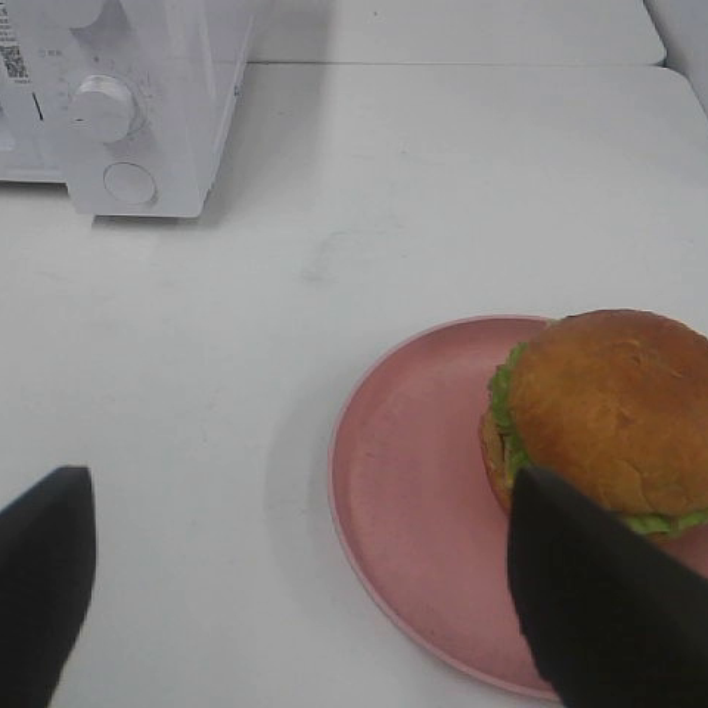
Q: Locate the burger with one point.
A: [617, 418]
